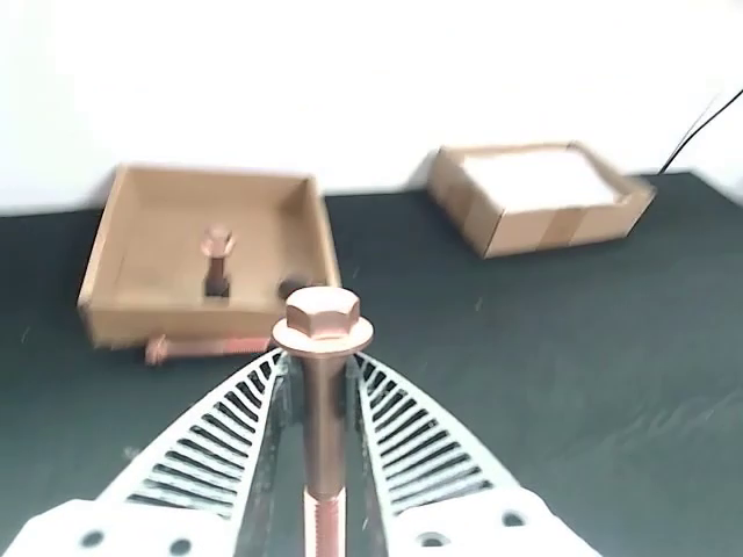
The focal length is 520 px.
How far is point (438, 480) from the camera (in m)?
0.091
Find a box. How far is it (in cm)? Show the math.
Location: (143, 284)
Edge pixels: (91, 257), (334, 257)
Apparent size = 334 - 91 = 243 px
Real size ~ 20.8 cm
Distance from the camera = focal length * real size / apparent size = 520 * 20.8 / 243 = 44.5 cm
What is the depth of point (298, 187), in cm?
61.8
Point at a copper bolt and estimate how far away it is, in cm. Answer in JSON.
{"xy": [323, 330], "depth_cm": 12.3}
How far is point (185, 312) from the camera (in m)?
0.422
